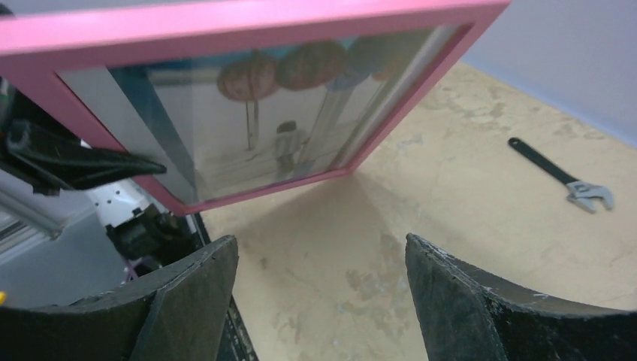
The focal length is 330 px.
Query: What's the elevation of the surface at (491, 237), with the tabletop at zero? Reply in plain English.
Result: The surface at (491, 237) is 0.0 centimeters above the tabletop.
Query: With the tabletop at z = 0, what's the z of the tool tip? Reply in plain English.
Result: The fingertips are 36.9 centimeters off the tabletop.
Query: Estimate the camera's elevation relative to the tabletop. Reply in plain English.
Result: The lens's height over the tabletop is 49.8 centimeters.
